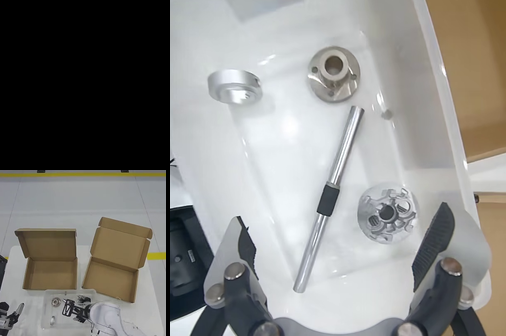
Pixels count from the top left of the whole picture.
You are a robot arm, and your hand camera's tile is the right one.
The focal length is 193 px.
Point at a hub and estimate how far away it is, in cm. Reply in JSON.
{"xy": [388, 215], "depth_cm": 16.6}
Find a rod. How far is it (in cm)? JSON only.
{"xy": [328, 198], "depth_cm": 21.4}
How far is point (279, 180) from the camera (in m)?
0.223
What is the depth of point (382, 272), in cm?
24.2
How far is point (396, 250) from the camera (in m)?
0.238
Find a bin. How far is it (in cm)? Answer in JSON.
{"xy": [273, 153], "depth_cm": 22.0}
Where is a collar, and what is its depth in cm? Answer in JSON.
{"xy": [233, 85], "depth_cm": 17.0}
